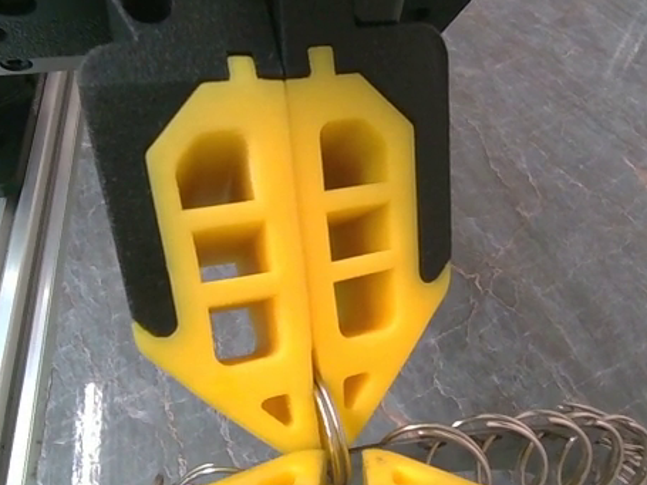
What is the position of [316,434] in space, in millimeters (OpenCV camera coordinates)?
(-1, 32, 92)

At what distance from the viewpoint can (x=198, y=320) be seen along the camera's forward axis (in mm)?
82

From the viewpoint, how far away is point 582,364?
29.6 cm

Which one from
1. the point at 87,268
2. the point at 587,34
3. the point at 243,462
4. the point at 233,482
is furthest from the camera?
the point at 587,34

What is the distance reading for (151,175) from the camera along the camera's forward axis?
0.077 m

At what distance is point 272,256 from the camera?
0.084 m

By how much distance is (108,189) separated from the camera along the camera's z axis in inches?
2.97

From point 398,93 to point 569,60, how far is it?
457mm

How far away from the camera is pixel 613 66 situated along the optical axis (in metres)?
0.471

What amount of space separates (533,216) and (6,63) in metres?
0.326

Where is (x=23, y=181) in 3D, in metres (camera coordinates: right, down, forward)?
(-0.197, -0.040, 0.373)

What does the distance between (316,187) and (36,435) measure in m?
0.254

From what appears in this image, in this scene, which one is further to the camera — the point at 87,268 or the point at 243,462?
the point at 87,268

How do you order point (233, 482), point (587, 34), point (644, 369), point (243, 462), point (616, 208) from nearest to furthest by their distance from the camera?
point (233, 482) < point (243, 462) < point (644, 369) < point (616, 208) < point (587, 34)

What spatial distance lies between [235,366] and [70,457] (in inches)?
8.80

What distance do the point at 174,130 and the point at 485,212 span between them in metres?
0.314

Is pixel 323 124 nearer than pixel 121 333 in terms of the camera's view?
Yes

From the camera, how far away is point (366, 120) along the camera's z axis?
0.282 feet

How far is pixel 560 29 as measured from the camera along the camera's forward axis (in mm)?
506

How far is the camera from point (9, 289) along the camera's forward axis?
0.323 m

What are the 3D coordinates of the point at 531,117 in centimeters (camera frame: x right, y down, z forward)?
(16.0, -9.6, 42.7)

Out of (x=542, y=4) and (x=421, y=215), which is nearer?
(x=421, y=215)
